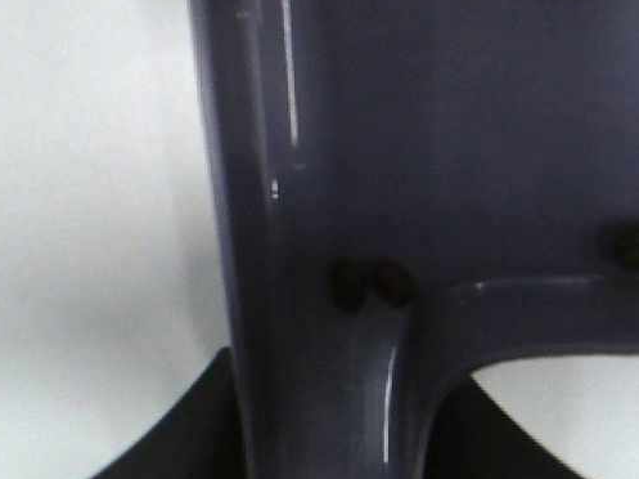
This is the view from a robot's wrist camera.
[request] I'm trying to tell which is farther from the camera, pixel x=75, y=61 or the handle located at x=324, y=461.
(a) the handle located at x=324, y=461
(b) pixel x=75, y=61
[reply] a
